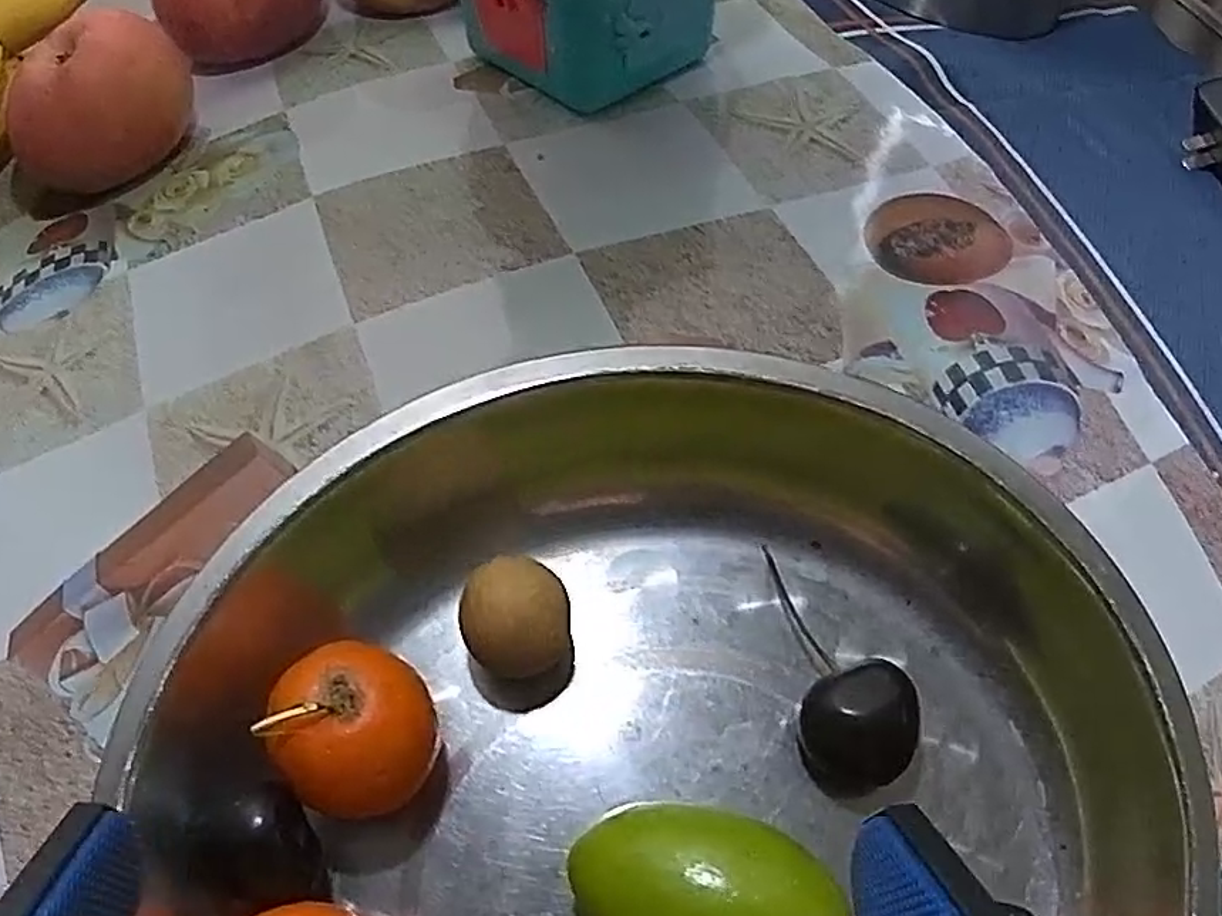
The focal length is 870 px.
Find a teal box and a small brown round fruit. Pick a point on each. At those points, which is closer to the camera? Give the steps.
Teal box: at (608, 7), depth ≈ 23.0 cm
Small brown round fruit: at (512, 598), depth ≈ 18.5 cm
Comparison: 18.5 < 23.0
Closer: small brown round fruit
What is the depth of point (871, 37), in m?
0.282
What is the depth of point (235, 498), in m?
0.225
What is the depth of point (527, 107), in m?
0.276
